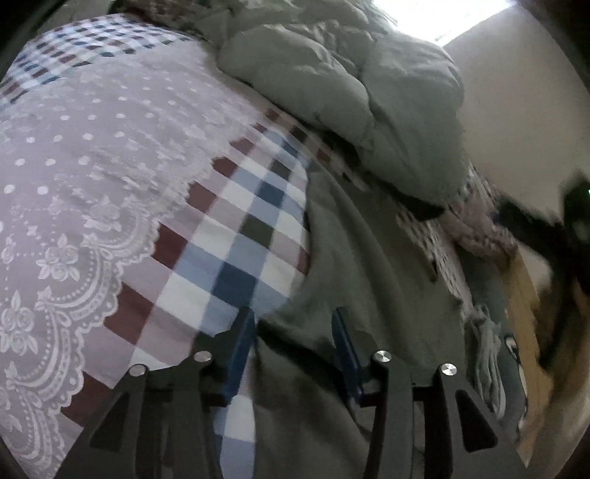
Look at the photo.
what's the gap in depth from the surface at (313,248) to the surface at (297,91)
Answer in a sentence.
In this image, the surface at (297,91) is behind the surface at (313,248) by roughly 77mm.

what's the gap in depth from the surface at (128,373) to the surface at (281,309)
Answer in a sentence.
In this image, the surface at (281,309) is behind the surface at (128,373) by roughly 77mm.

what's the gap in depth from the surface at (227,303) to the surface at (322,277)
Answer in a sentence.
In this image, the surface at (322,277) is behind the surface at (227,303) by roughly 47mm.

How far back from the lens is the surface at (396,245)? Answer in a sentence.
From where the picture was taken, the surface at (396,245) is about 299mm away.

